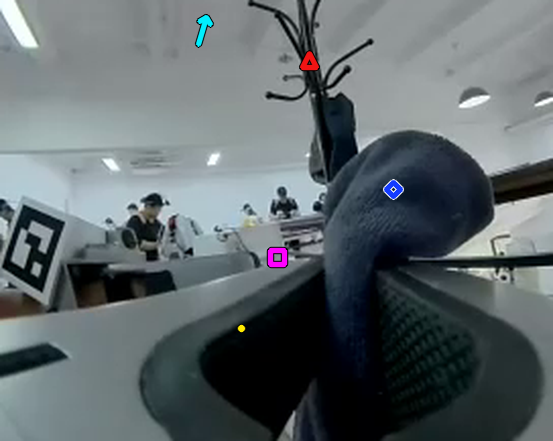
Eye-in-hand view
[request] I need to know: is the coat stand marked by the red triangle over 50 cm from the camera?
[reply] yep
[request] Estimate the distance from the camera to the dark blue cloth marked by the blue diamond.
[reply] approx. 8.5 cm
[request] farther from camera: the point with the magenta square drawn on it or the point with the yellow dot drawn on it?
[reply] the point with the magenta square drawn on it
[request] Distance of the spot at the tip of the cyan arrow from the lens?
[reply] approx. 388.7 cm
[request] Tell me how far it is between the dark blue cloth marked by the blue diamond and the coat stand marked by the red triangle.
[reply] approx. 102.1 cm
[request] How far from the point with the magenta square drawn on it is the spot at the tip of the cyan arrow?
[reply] approx. 372.4 cm
